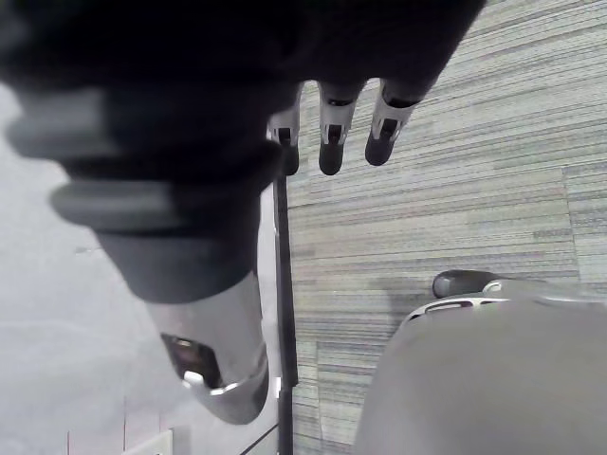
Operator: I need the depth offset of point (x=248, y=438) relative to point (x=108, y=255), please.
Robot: Relative to the camera, point (x=248, y=438) is deeper than point (x=108, y=255) by 0.498 metres.
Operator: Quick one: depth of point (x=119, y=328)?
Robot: In this image, the depth of point (x=119, y=328) is roughly 0.364 metres.
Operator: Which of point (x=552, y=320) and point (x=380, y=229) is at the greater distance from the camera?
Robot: Ranking point (x=552, y=320) and point (x=380, y=229) by depth, the farther comes out as point (x=380, y=229).
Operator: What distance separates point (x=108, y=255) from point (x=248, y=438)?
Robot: Measured in 3D, the distance from point (x=108, y=255) to point (x=248, y=438) is 0.635 metres.
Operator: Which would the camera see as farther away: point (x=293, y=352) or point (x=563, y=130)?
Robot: From the camera's viewpoint, the farther of point (x=293, y=352) and point (x=563, y=130) is point (x=293, y=352).
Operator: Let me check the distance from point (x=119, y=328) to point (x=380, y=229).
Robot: The actual distance between point (x=119, y=328) and point (x=380, y=229) is close to 0.528 metres.
